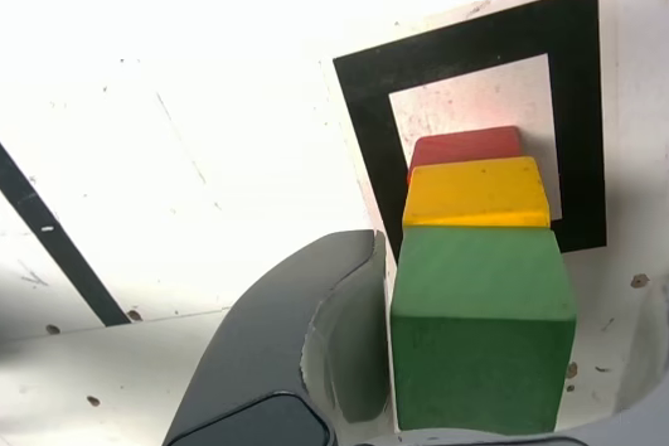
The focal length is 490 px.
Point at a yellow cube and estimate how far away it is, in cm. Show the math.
Pixel: (490, 192)
Edge pixels: (409, 190), (543, 192)
Size in the image = sqrt((543 - 409)^2 + (192 - 190)^2) = 134 px
True size: about 4.0 cm
Distance from the camera = focal length * true size / size in the image = 490 * 4.0 / 134 = 14.6 cm
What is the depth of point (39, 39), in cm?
20.3
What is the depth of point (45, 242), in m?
0.268
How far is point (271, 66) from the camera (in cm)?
19.7
